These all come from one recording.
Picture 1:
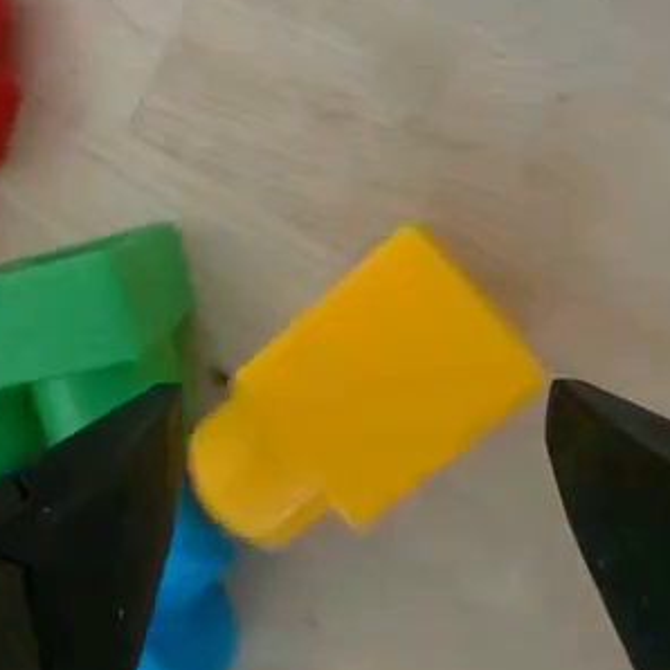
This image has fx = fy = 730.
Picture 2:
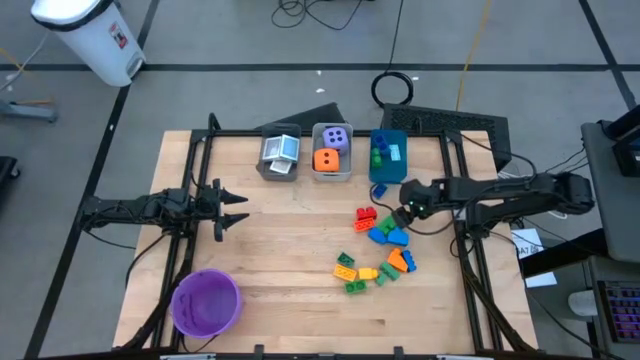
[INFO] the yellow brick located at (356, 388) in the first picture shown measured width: 33 mm
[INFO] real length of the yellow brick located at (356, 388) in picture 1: 60 mm
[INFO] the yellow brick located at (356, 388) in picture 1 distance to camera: 118 mm
